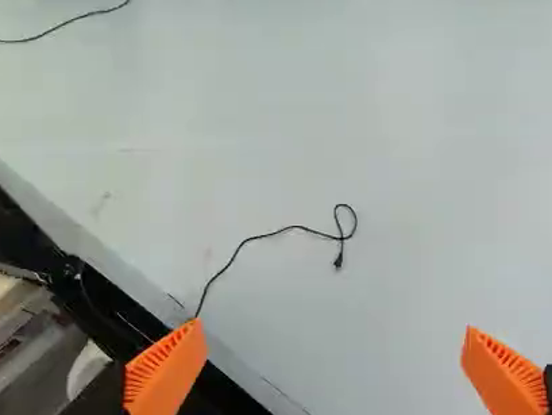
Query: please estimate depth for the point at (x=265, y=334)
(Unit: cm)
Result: approximately 104.7 centimetres
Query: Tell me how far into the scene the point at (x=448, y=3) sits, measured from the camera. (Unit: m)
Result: approximately 2.040 metres
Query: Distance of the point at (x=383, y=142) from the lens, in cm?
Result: approximately 145.6 centimetres
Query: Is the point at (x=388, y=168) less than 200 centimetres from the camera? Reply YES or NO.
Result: YES
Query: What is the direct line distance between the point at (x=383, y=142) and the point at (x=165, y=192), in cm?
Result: approximately 95.4 centimetres
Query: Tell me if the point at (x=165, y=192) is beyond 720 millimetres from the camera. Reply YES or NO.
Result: YES
